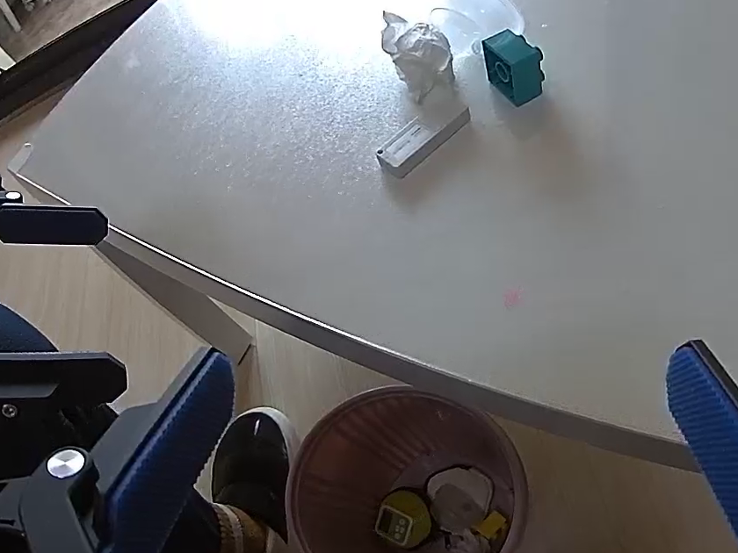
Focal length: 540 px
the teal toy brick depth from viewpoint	288 mm
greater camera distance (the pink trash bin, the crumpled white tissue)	The pink trash bin
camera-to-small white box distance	294 mm
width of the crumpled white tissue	36 mm
